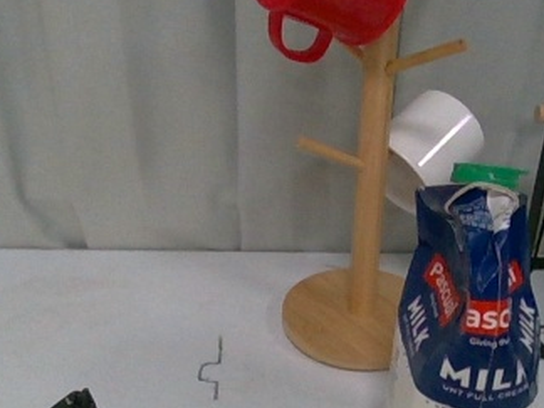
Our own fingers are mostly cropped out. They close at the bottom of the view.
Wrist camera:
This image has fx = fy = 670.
fingertips—the wooden mug tree seen at [341, 309] distance?
Answer:
The wooden mug tree seen at [341, 309] is 17.1 in away.
Test item: indicate whether the small white mug seen at [435, 133] is located left or right of the gripper.
Answer:
Right, I think.
Suppose you drive the end effector forward by 8.6 in. Would you still come up short of the small white mug seen at [435, 133]?
Answer:
Yes.
